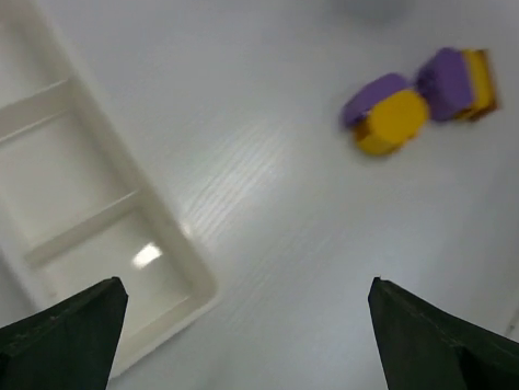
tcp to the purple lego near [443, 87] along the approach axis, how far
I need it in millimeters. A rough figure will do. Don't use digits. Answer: Two hundred seventy-nine millimetres
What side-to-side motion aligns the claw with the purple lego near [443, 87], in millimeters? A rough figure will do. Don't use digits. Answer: Right by one hundred seventy-five millimetres
